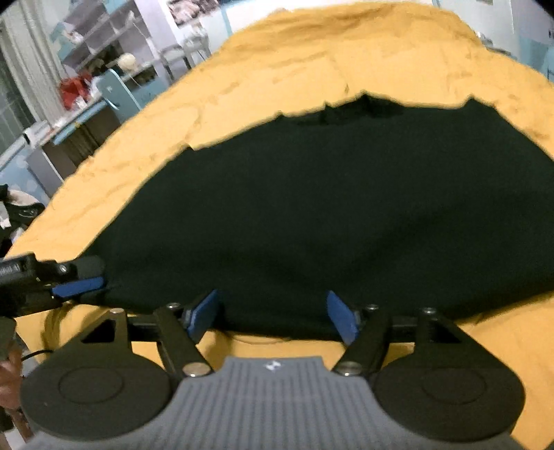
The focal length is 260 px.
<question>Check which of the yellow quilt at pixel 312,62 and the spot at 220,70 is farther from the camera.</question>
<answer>the spot at 220,70</answer>
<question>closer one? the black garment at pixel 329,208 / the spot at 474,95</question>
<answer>the black garment at pixel 329,208</answer>
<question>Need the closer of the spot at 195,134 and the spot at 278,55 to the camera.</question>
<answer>the spot at 195,134</answer>
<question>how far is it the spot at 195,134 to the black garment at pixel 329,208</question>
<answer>about 42.8 cm</answer>
